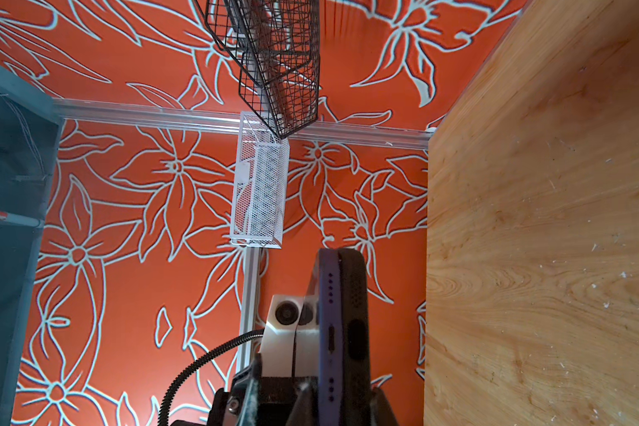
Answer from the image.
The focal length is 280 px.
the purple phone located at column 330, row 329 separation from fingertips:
0.031 m.
